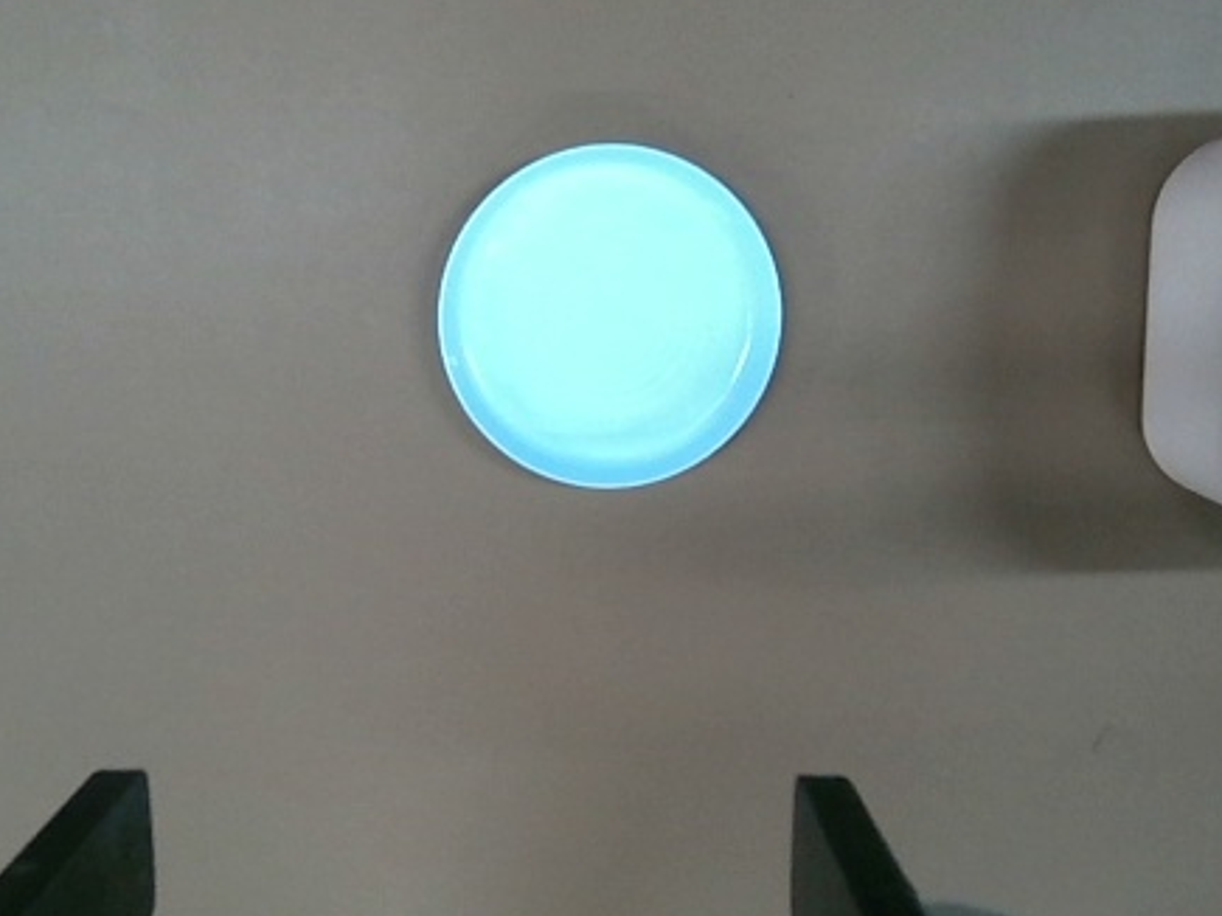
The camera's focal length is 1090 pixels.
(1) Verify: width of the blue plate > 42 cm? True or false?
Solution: False
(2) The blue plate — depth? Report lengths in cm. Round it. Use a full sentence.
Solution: The distance between the lens and the blue plate is 60 cm.
